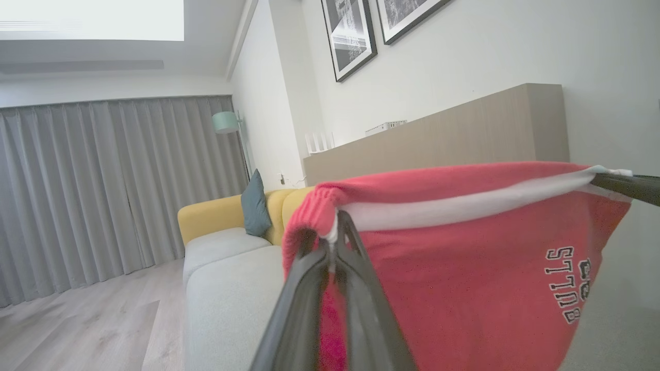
The spot at (313,78) vs the spot at (540,294): is the first one nearer the camera?
nope
Can you tell how far the spot at (588,61) is from the camera? (Unit: centimetres) A rough figure will do.
71 cm
Distance, the spot at (313,78) to the spot at (245,340)? (Unit: centimetres) A rough figure will do.
196 cm
I need to know if the spot at (287,37) is closer than 400 cm to the camera.
yep
Roughly how far is the spot at (477,83) from the spot at (163,181) in the actual scene? (Unit: centimetres) A rough figure will do.
355 cm
How far is the spot at (163,181) from where the picture was taken? (Unit: centimetres) A rough figure will do.
322 cm
Quick one: depth of the spot at (245,340)? (Unit: centimetres) A rough figure will do.
64 cm
